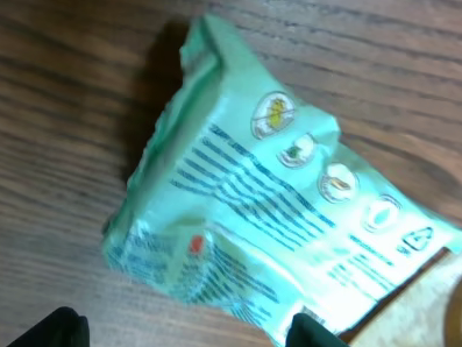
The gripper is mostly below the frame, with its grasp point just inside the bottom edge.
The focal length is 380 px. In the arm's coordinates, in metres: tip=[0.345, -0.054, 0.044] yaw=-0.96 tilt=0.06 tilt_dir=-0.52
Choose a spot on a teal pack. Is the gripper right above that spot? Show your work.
Teal pack: at (264, 228)
Spot straight below the gripper: (177, 279)
Error right in the picture ≈ 0.026 m
Error up in the picture ≈ 0.013 m
Picture right, in the arm's axes = (cos(yaw), sin(yaw)) = (cos(-0.96), sin(-0.96)) = (0.574, -0.819)
Picture up, in the arm's axes = (-sin(yaw), cos(yaw)) = (0.819, 0.574)
Move = error right × picture right + error up × picture up = 0.026 × (0.574, -0.819) + 0.013 × (0.819, 0.574) = (0.026, -0.014) m
Target = tip + move = (0.345, -0.054) + (0.026, -0.014) = (0.371, -0.068) m
Length of the move = √(0.026² + (-0.014)²) = 0.030 m
Lined up (within 0.02 m)? 0.030 ≥ 0.02, so no
